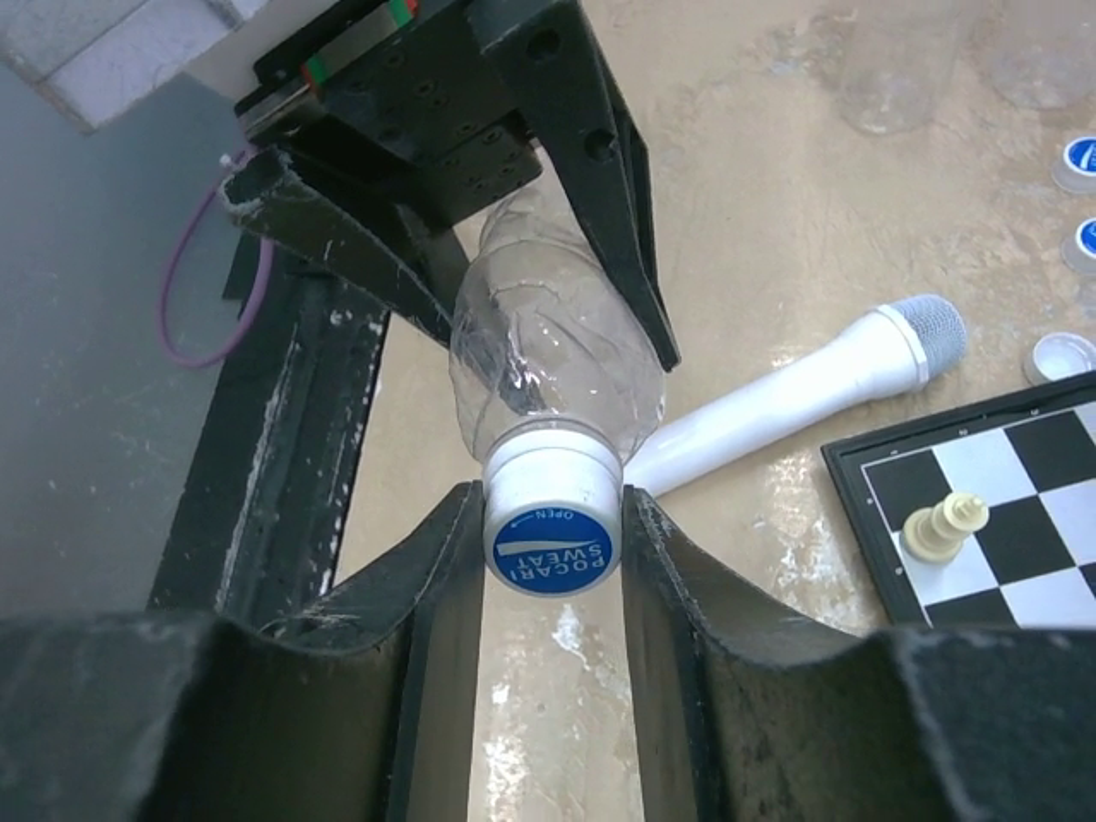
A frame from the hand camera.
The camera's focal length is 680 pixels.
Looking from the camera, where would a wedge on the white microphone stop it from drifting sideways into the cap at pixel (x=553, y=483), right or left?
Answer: left
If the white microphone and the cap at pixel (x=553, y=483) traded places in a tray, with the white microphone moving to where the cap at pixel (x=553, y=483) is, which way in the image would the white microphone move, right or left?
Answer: left
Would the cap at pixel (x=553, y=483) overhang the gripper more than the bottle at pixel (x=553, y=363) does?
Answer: no
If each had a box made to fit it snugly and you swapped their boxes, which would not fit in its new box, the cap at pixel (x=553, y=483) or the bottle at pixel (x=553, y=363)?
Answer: the bottle
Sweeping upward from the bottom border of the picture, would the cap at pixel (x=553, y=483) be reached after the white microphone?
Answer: no
